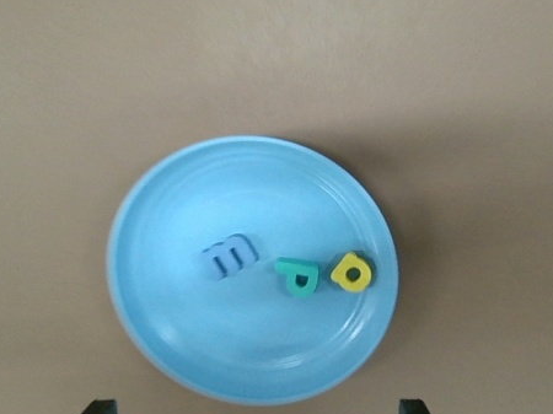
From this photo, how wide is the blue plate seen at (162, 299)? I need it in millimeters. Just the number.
196
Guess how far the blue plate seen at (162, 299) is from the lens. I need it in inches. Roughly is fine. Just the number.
14
